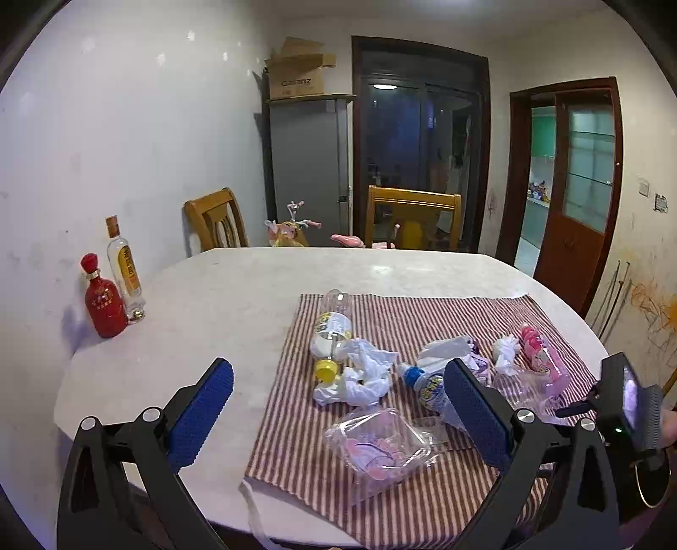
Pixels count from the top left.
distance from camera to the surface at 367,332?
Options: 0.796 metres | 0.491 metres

0.491 metres

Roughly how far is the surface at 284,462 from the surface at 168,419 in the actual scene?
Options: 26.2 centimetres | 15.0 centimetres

26.2 centimetres

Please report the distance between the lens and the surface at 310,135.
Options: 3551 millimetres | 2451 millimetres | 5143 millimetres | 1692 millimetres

1692 millimetres

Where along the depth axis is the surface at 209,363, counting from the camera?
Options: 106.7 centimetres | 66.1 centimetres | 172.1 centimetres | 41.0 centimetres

41.0 centimetres

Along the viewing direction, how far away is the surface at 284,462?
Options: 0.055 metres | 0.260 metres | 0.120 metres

0.260 metres

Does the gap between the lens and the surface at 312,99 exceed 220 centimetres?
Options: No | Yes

No

